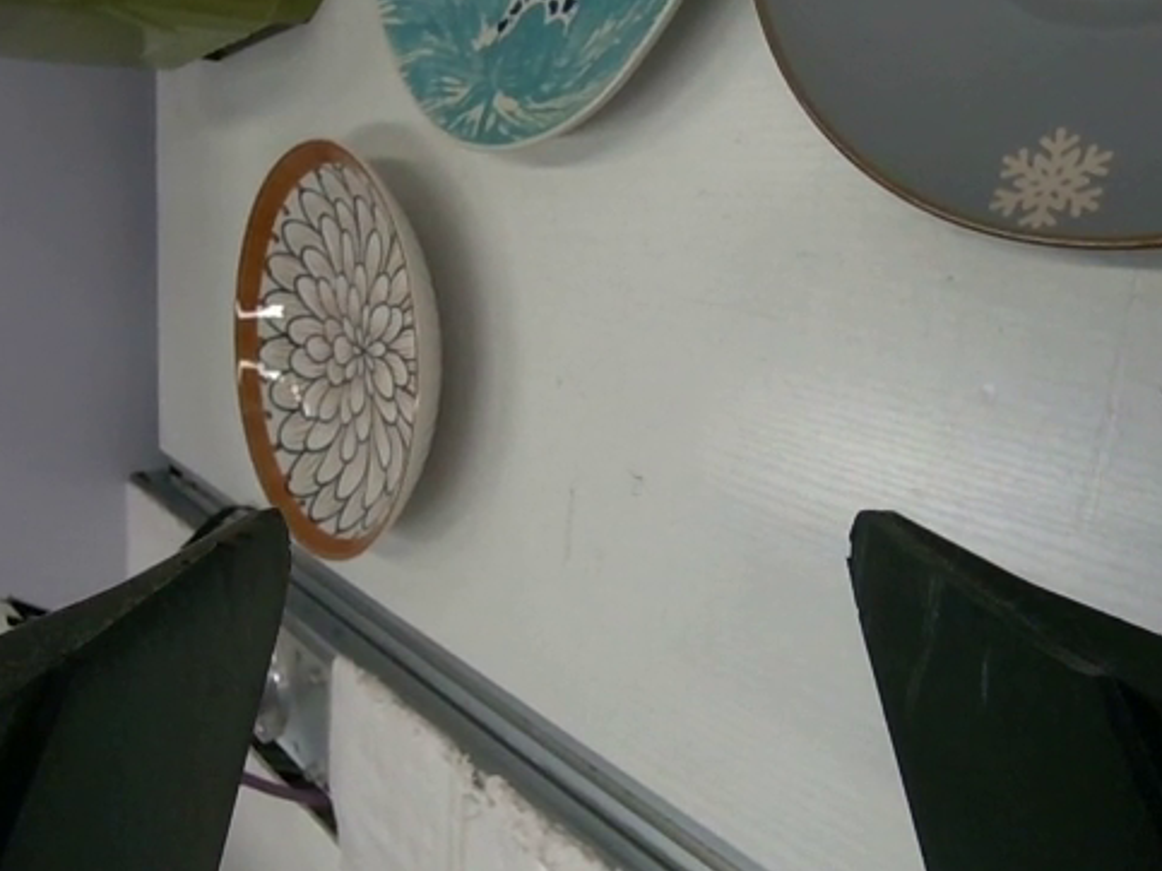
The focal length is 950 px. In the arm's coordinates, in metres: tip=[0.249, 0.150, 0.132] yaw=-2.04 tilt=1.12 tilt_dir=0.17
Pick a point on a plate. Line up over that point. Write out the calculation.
Plate: pixel (338, 354)
Spot straight below the gripper: (999, 468)
Offset right in the image ≈ -0.346 m
Offset up in the image ≈ 0.033 m
Image right, in the arm's axes = (cos(yaw), sin(yaw)) = (cos(-2.04), sin(-2.04)) = (-0.452, -0.892)
Image up, in the arm's axes = (-sin(yaw), cos(yaw)) = (0.892, -0.452)
Move = offset right × image right + offset up × image up = -0.346 × (-0.452, -0.892) + 0.033 × (0.892, -0.452) = (0.186, 0.294) m
New position = tip + move = (0.249, 0.150) + (0.186, 0.294) = (0.435, 0.444) m
Distance to move = √(0.186² + 0.294²) = 0.348 m
Already lined up (within 0.02 m)? 0.348 ≥ 0.02, so no
